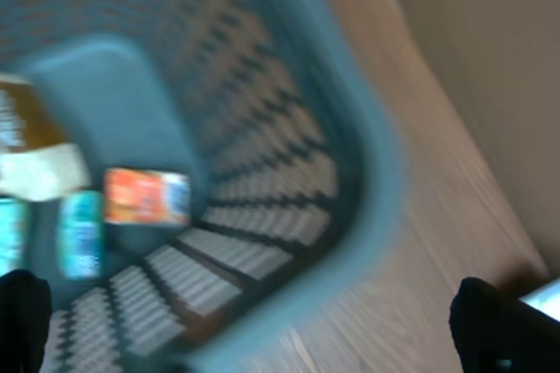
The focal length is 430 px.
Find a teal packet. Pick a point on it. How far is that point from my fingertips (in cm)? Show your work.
Where the fingertips would meet: at (242, 297), depth ≈ 9.5 cm
Teal packet: at (81, 226), depth ≈ 36.4 cm
Ahead = object depth - fingertip depth = 36.4 - 9.5 = 26.9 cm
Right of the fingertips ≈ -14.1 cm
Down from the fingertips ≈ 3.4 cm
Straight-line distance = √(ahead² + right² + down²) = √(26.9² + (-14.1)² + 3.4²) = 30.6 cm
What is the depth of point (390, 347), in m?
0.52
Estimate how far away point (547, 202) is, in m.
0.59
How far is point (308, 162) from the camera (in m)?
0.28
